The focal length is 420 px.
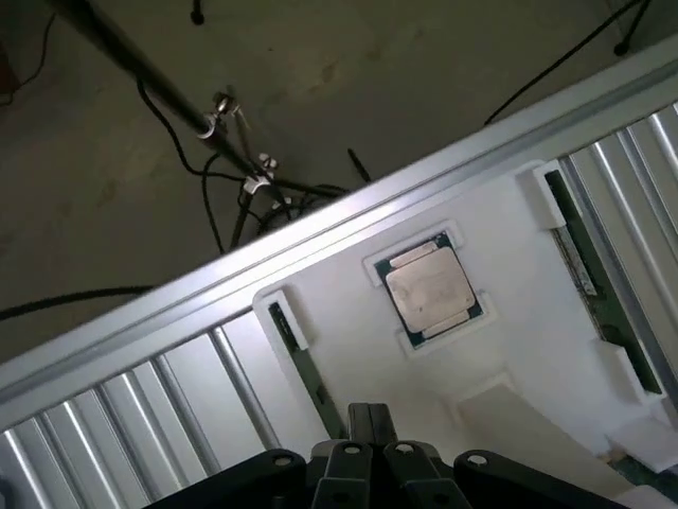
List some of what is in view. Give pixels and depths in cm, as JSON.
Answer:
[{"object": "ram stick", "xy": [585, 270], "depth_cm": 23.2}, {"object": "white foam tray", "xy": [498, 351], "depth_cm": 24.9}, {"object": "processor chip", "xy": [429, 290], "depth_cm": 23.6}]

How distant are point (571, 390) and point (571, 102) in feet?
0.581

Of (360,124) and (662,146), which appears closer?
(662,146)

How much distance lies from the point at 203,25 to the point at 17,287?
2.868ft

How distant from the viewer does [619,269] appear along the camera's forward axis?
26.1cm

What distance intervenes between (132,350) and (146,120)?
1.059m

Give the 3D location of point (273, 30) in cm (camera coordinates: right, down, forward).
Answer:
(-17.6, -62.8, 113.5)

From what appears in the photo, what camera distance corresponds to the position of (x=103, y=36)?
23.5 cm

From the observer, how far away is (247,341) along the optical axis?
0.840ft

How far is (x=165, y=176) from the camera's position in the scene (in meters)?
1.127

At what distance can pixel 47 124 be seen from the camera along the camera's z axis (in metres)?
1.131

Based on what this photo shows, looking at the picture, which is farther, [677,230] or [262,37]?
[262,37]

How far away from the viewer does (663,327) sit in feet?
0.849

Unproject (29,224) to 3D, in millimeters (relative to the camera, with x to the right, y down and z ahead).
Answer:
(-844, -96, 1126)

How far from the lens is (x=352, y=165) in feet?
3.643

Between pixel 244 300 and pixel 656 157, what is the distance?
0.891 ft

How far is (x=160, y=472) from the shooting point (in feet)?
0.836

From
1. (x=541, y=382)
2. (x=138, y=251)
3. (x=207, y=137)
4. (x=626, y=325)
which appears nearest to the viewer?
(x=626, y=325)
